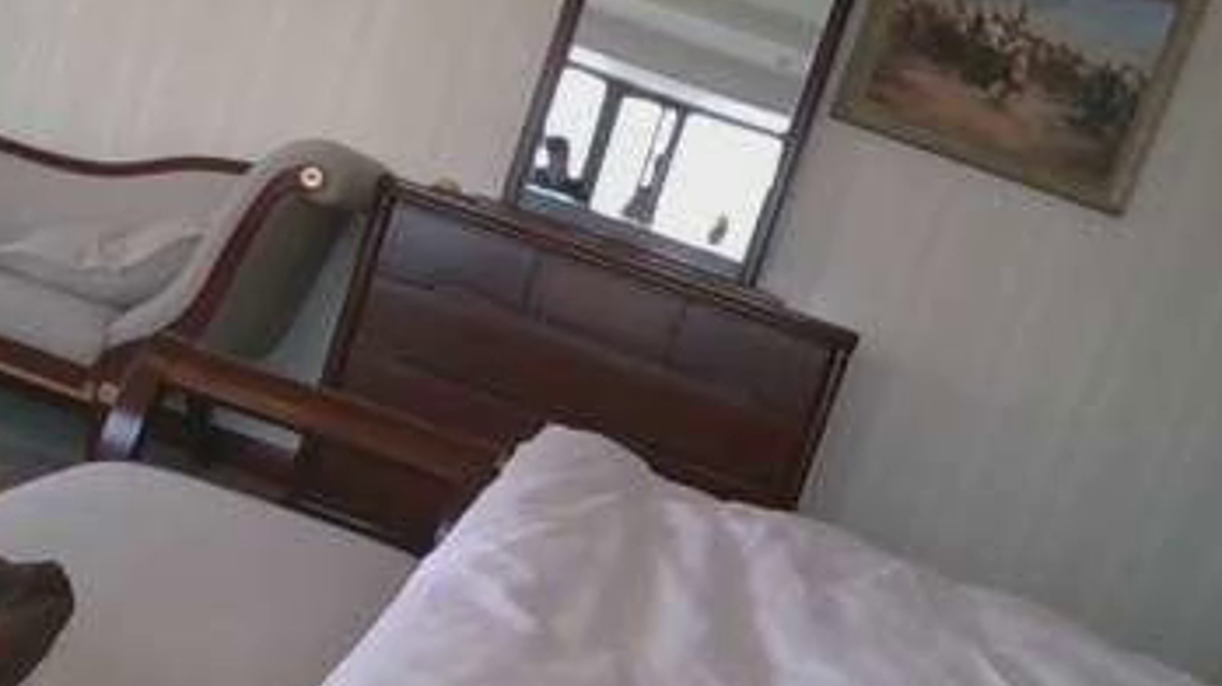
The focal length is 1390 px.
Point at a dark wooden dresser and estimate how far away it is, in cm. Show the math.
Pixel: (491, 320)
Endpoints: (356, 275), (822, 437)
Apparent size = √((822 - 356)² + (437 - 275)²) = 493 px
True size ≈ 112.2 cm
Distance = focal length · true size / apparent size = 1390 · 112.2 / 493 = 316.3 cm
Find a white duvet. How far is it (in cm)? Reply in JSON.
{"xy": [639, 680], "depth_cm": 81.3}
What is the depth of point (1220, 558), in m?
3.63
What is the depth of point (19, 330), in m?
2.90
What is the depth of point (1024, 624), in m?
1.54
